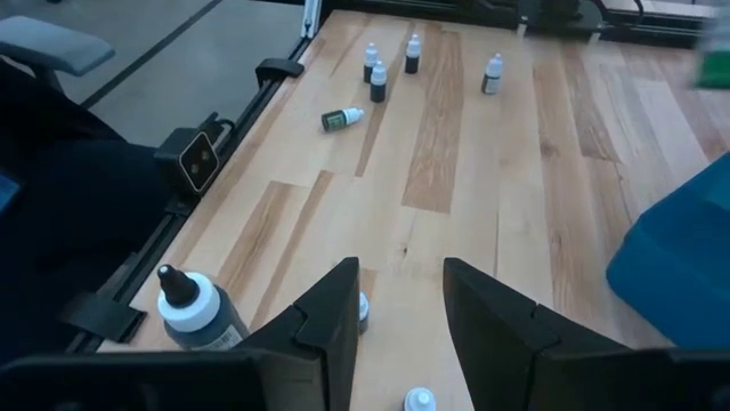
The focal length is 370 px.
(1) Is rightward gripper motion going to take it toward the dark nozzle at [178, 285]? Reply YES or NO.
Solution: NO
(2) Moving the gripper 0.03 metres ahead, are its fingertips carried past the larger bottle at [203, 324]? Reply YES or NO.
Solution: NO
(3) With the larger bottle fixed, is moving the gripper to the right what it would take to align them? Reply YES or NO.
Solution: NO
